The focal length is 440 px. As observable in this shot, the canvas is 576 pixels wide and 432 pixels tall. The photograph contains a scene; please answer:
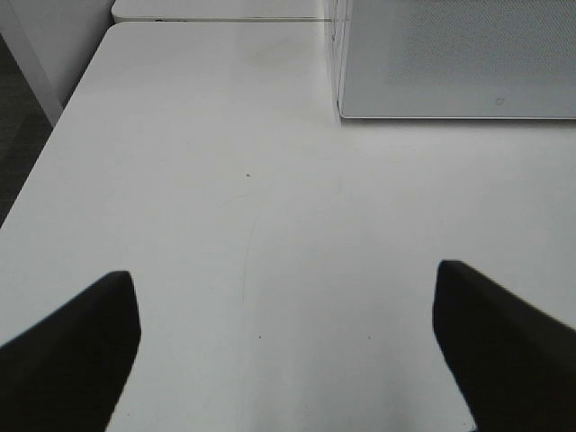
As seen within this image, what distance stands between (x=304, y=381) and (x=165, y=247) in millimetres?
184

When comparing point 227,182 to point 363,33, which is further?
point 227,182

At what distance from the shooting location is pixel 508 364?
0.087 metres

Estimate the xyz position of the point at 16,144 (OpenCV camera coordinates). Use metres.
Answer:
(-1.000, -0.193, 1.663)

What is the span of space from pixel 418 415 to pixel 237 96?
1.378 ft

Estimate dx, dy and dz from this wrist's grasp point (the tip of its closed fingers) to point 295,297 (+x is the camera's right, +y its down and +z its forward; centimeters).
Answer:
(0.8, 5.9, 27.8)

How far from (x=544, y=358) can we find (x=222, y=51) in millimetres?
640

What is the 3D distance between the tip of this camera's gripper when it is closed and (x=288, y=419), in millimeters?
253

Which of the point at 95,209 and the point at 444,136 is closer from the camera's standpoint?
the point at 95,209

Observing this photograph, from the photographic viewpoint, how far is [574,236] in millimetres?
434

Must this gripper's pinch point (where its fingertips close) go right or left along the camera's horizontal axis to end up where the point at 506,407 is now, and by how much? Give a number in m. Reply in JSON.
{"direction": "right", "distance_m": 0.043}

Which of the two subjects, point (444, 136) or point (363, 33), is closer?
point (363, 33)

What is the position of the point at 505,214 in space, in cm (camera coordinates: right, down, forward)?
(22.1, 1.8, 45.2)

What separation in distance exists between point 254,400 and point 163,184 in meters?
0.248

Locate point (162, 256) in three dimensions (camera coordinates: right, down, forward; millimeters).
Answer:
(-119, 58, 428)

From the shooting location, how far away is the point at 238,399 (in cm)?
34.5

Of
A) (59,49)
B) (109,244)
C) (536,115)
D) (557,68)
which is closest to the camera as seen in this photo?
(109,244)

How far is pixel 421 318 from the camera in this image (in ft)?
1.259

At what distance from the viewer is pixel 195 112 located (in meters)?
0.566

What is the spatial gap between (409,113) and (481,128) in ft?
0.297

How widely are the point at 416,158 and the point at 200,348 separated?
30.8 centimetres

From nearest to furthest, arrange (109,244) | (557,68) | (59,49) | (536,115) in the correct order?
(109,244) → (557,68) → (536,115) → (59,49)

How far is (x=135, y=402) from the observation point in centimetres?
34.4

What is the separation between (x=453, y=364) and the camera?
0.369 feet

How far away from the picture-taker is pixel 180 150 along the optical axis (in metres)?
0.522

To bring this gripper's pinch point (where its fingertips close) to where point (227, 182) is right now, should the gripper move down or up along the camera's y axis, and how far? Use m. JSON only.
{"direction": "up", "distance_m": 0.047}

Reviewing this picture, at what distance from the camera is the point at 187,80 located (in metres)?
0.610
